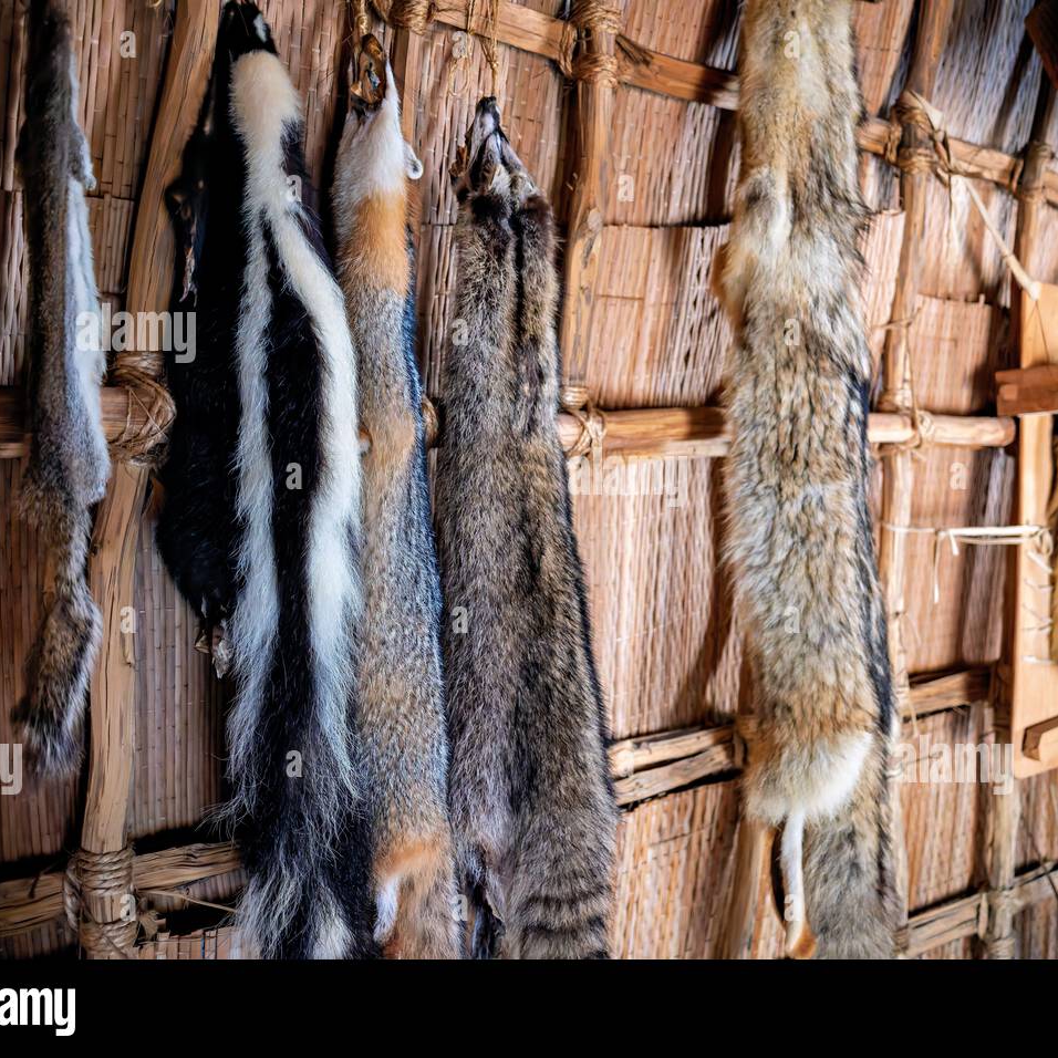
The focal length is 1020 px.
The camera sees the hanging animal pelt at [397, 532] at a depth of 31.5 in.
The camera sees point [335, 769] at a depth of 29.7 in.
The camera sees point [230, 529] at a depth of 29.3 in.
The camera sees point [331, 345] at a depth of 29.4 in.
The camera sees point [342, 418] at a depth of 29.6 in.
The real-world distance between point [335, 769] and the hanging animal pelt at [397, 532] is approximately 7.3 in.
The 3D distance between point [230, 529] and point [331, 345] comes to 6.0 in.
